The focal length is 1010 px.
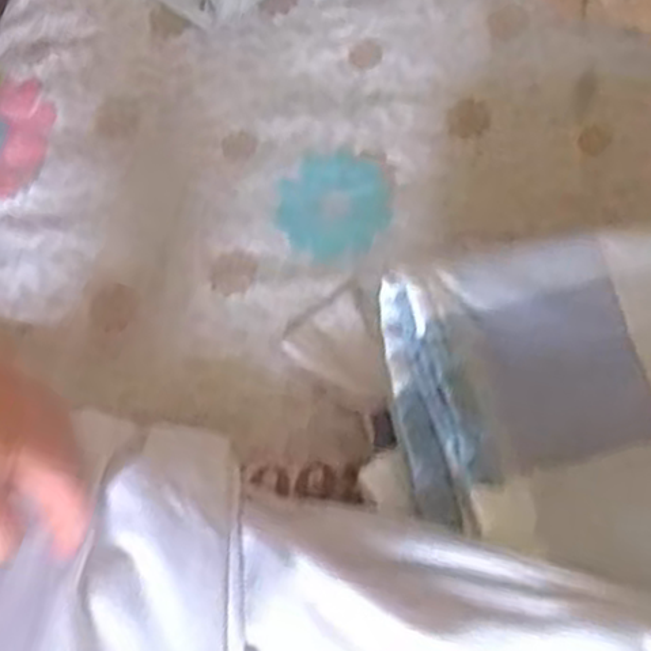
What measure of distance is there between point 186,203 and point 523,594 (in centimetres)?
28.2

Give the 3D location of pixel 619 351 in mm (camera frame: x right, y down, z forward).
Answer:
(130, 11, 453)

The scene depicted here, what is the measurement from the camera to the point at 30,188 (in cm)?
57.2

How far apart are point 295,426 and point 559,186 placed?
0.641 feet

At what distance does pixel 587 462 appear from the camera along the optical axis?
42.6 cm

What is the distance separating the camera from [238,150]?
0.570m

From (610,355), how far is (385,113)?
203 mm

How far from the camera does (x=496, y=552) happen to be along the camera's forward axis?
40.1cm

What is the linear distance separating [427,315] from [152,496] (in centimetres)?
15.1

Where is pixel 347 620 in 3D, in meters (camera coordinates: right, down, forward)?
(0.009, 0.114, 0.419)

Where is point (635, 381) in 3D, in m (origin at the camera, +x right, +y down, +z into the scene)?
(0.135, 0.023, 0.448)

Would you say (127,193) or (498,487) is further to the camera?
(127,193)

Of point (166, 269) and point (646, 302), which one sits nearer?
point (646, 302)

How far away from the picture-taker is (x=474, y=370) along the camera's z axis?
1.457 feet

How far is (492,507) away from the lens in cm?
41.1

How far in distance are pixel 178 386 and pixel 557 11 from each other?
1.009ft

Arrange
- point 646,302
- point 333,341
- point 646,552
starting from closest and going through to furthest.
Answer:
point 646,552, point 646,302, point 333,341

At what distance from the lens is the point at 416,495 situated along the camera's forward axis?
43.3 cm

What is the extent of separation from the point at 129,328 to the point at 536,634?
261 millimetres

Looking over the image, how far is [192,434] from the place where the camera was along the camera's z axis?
1.663ft

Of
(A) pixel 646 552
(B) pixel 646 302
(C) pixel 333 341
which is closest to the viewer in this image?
(A) pixel 646 552

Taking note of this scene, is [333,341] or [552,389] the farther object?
[333,341]

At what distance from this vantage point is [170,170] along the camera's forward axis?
0.564 m
